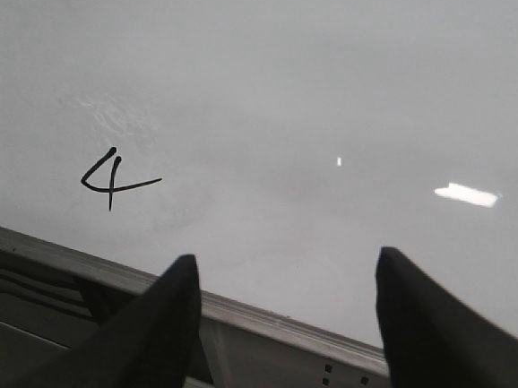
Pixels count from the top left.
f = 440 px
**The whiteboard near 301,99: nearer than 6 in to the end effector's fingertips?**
No.

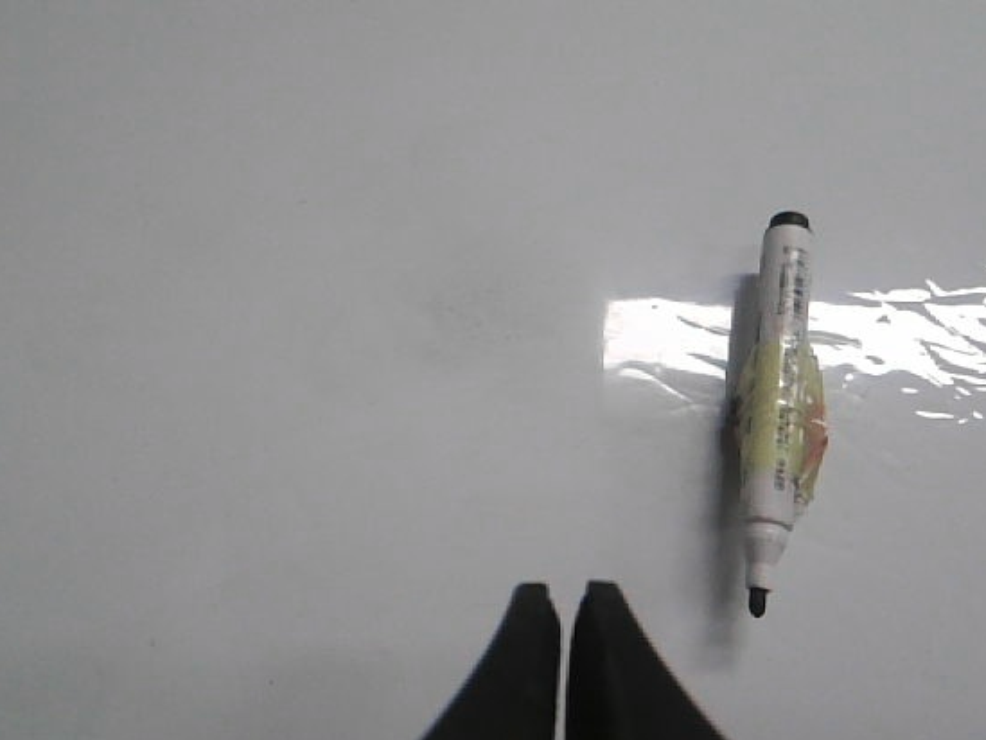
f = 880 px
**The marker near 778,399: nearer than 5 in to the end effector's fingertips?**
No.

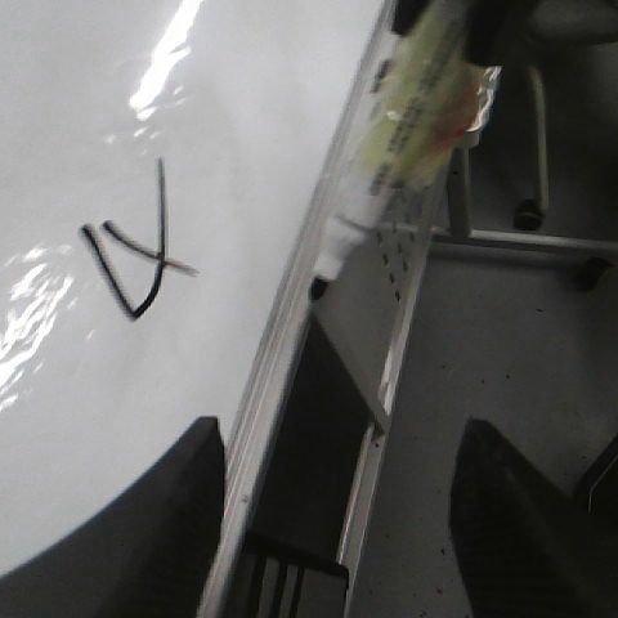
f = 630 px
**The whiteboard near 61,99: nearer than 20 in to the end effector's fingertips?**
Yes.

